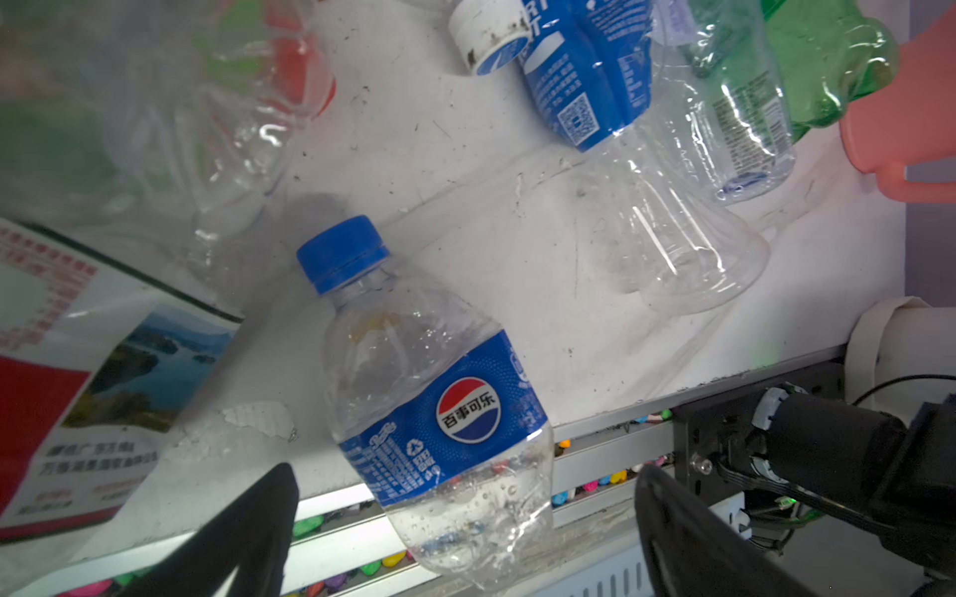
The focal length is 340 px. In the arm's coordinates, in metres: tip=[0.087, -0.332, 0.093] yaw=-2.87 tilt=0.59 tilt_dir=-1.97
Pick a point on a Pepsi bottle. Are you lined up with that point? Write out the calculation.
Pepsi bottle: pixel (434, 402)
Going straight down, the gripper lands at: (423, 426)
Error right in the image ≈ 0.005 m
Error up in the image ≈ 0.009 m
Image right, in the arm's axes = (cos(yaw), sin(yaw)) = (cos(-2.87), sin(-2.87)) = (-0.963, -0.268)
Image up, in the arm's axes = (-sin(yaw), cos(yaw)) = (0.268, -0.963)
Move = error right × image right + error up × image up = 0.005 × (-0.963, -0.268) + 0.009 × (0.268, -0.963) = (-0.002, -0.010) m
Target = tip + move = (0.087, -0.332) + (-0.002, -0.010) = (0.085, -0.342) m
Distance to move = √((-0.002)² + (-0.010)²) = 0.010 m
Lined up (within 0.02 m)? 0.010 < 0.02, so yes
